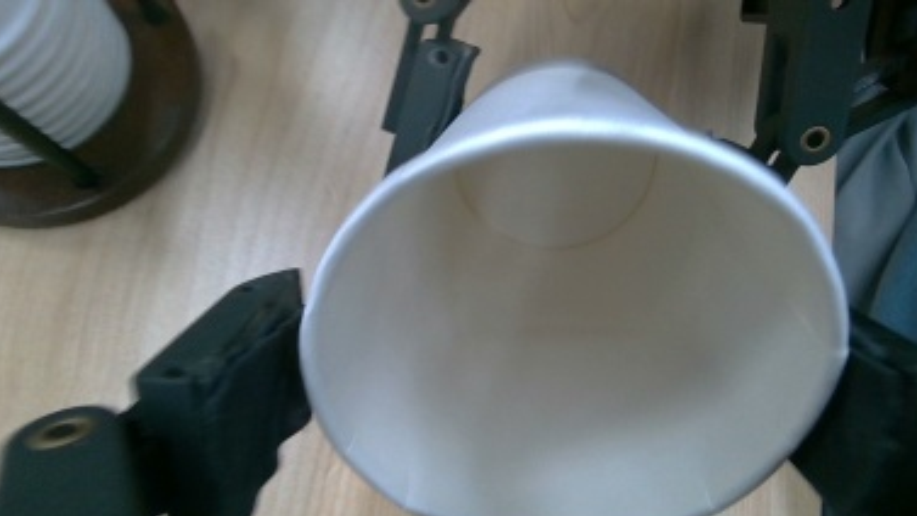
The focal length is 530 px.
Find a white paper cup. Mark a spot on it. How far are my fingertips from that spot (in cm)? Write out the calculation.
Where the fingertips would meet: at (509, 301), depth ≈ 11.2 cm
White paper cup: at (575, 329), depth ≈ 12.7 cm
Forward = object depth − fingertip depth = 12.7 − 11.2 = 1.5 cm
Right of the fingertips ≈ 1.7 cm
Down from the fingertips ≈ 0.7 cm
Distance = √(forward² + right² + down²) = √(1.5² + 1.7² + 0.7²) = 2.4 cm
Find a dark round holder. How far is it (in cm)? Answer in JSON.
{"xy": [30, 195], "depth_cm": 17.1}
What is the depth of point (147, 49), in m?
0.18
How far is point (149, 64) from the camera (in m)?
0.18
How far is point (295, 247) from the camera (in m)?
0.19
